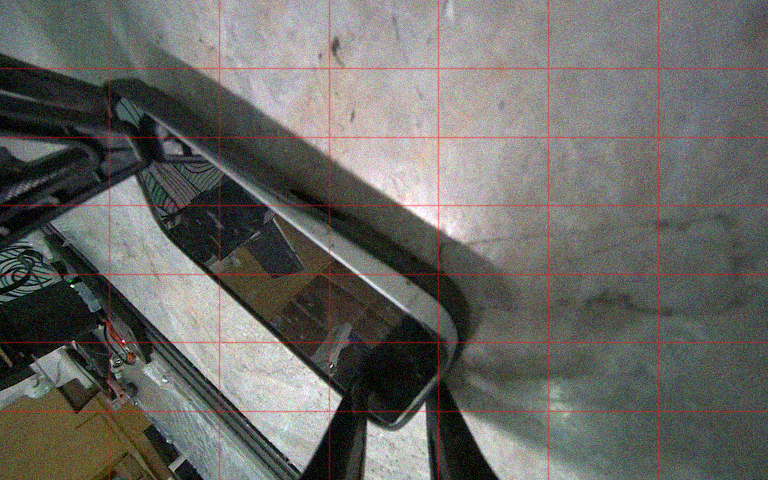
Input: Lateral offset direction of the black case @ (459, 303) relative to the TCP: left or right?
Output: Right
